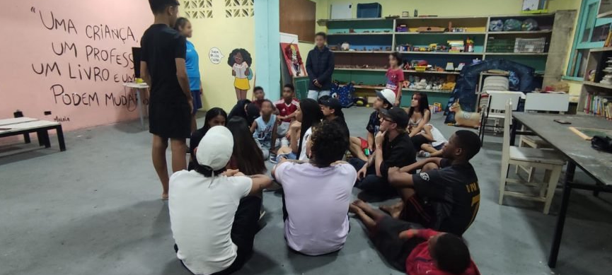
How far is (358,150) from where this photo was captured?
330cm

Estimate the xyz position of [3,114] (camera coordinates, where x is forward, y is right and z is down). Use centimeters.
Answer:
(420, -375, -29)

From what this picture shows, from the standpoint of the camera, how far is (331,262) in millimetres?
1819

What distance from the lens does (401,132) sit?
2378 mm

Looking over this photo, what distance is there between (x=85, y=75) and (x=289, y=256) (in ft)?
15.7

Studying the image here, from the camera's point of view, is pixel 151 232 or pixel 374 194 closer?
pixel 151 232

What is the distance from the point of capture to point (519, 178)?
10.1 ft

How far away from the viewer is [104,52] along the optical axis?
5.26 meters

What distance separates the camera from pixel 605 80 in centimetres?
334

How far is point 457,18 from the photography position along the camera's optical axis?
21.7ft

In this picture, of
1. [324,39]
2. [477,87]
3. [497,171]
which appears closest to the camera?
[497,171]

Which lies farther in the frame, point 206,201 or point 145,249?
point 145,249

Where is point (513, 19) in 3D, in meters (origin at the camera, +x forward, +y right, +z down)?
(6.24, 4.17, -2.37)

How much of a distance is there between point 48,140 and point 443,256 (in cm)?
467

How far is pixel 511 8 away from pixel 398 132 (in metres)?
5.90

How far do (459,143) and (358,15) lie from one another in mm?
6510

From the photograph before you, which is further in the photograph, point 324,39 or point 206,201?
point 324,39

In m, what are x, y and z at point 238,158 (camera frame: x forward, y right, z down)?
(2.17, -0.45, 0.14)

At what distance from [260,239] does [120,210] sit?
118cm

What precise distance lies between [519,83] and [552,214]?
4.50 m

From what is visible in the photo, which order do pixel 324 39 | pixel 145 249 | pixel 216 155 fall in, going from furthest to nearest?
pixel 324 39 → pixel 145 249 → pixel 216 155

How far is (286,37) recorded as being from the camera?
6.27 m

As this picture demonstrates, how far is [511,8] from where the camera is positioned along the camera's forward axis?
20.8 feet
